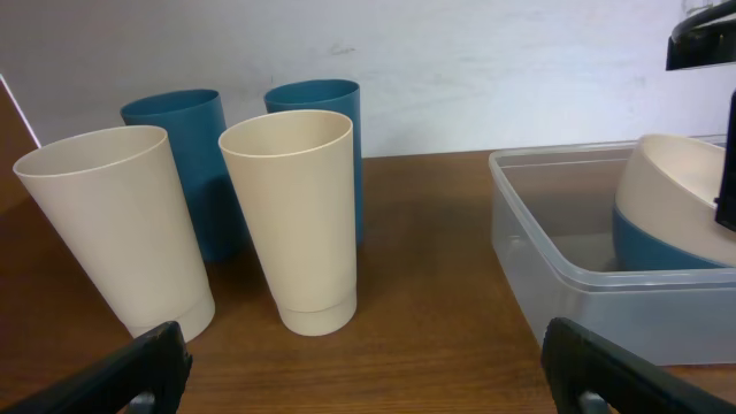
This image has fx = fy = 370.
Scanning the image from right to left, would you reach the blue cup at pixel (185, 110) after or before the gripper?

after

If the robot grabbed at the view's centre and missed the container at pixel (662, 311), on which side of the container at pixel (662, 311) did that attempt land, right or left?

left

